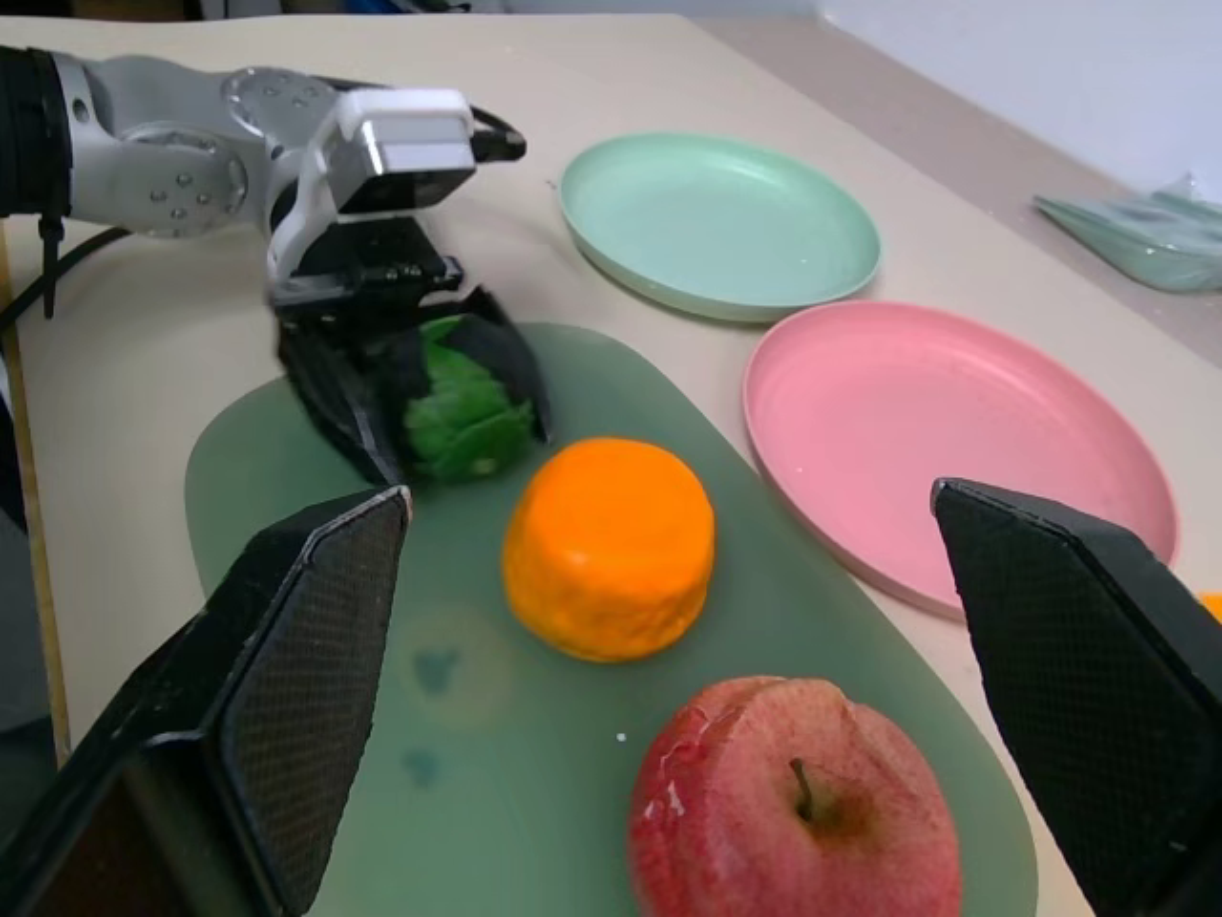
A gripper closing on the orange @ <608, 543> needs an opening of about 6.6 cm.
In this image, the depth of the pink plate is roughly 37.7 cm.
